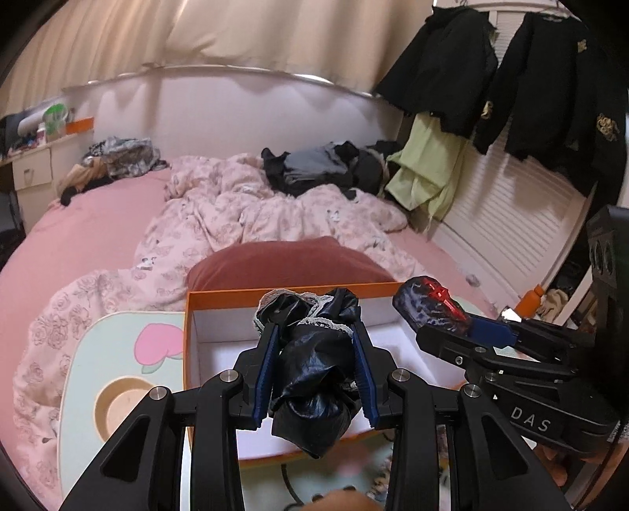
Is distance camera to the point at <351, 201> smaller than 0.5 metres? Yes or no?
no
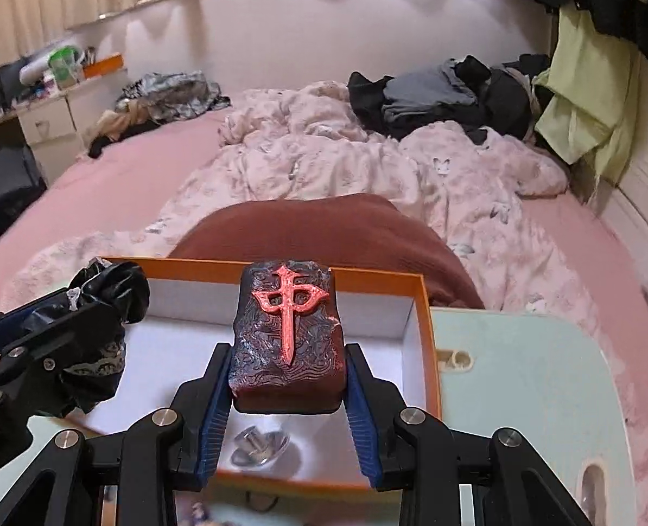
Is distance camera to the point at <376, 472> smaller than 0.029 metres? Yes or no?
no
